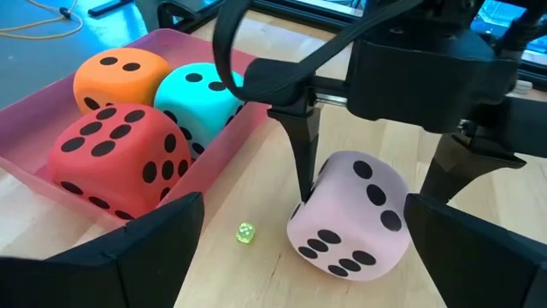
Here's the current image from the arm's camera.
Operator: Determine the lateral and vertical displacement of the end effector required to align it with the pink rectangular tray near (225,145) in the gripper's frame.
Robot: Left by 6.2 centimetres; down by 3.0 centimetres
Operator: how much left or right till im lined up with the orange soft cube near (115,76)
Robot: Left by 16.4 centimetres
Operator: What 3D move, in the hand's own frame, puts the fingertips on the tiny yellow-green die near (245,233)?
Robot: Left by 3.9 centimetres; down by 10.1 centimetres; forward by 12.5 centimetres
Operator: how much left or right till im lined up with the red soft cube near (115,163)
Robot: Left by 12.0 centimetres
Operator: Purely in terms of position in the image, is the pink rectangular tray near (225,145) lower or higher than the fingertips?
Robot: Higher
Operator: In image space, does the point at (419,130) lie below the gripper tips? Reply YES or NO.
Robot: NO
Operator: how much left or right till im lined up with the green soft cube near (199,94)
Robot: Left by 8.3 centimetres
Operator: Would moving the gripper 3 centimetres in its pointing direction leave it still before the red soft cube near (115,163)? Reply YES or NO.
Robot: YES
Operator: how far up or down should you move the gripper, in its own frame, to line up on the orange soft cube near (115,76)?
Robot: Up by 3.8 centimetres
